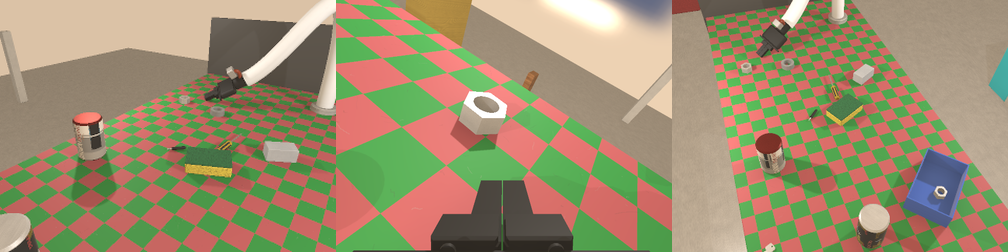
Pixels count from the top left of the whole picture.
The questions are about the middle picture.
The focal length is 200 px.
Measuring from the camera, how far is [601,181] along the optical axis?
0.195 meters

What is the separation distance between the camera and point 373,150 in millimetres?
135

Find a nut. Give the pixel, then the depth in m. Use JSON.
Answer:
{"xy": [481, 118], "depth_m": 0.170}

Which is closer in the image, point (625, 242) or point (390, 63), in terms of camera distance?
point (625, 242)

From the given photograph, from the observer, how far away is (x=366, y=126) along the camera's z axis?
14.7 centimetres

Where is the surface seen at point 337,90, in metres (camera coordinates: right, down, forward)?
(-0.134, -0.028, 0.163)

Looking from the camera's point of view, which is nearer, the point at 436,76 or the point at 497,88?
the point at 436,76

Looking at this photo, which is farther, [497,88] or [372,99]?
[497,88]

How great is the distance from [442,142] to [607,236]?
0.472ft

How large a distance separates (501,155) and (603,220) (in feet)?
0.315

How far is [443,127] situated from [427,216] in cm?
7.7

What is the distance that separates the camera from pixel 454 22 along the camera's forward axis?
199.0 cm

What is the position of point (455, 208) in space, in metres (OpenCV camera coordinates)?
(-0.030, 0.051, 0.126)

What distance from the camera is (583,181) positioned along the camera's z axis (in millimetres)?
186

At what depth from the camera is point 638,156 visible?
86.50 inches

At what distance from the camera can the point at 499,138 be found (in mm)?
189

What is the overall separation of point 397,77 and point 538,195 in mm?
175

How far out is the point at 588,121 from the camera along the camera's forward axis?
2.400 meters
